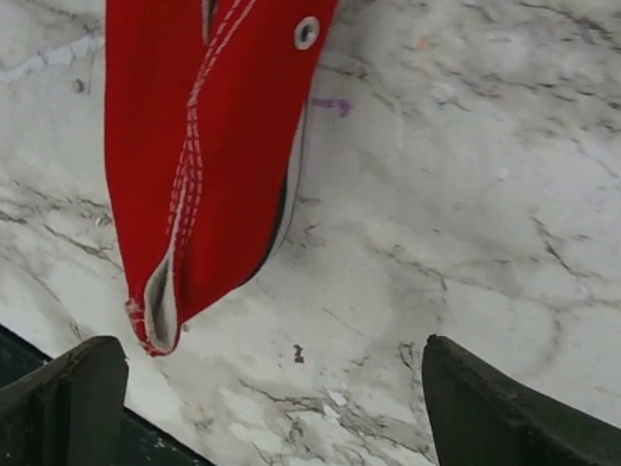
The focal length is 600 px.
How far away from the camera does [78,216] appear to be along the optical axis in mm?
258

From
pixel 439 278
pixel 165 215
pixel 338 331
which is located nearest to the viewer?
pixel 165 215

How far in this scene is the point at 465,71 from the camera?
0.19 meters

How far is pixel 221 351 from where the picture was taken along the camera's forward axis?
0.875 feet

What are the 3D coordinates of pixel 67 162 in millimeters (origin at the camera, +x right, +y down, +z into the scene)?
(-101, -29, 248)

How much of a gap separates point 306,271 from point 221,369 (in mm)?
71

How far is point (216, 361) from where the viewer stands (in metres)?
0.27

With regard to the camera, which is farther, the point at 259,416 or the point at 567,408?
the point at 259,416

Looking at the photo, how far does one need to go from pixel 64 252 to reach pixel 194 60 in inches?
5.55

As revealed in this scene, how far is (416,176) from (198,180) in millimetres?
78

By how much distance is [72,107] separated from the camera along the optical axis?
0.24 meters

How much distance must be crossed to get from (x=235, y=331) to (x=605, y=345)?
144mm

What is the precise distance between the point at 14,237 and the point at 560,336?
0.782 feet

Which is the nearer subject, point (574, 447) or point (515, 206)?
point (574, 447)

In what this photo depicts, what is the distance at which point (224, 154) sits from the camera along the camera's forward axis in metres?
0.17

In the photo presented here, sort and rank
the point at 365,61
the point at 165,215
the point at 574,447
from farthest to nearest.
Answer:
the point at 365,61
the point at 165,215
the point at 574,447

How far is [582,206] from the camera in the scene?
0.637 ft

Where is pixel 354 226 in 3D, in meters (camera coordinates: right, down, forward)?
(0.016, -0.002, 0.221)

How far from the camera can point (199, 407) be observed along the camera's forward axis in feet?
0.94

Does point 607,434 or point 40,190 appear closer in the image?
point 607,434

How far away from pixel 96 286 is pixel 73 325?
0.03 meters

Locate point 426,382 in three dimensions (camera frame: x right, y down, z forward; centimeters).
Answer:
(2.8, 3.6, 14.4)

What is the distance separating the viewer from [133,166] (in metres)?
0.19
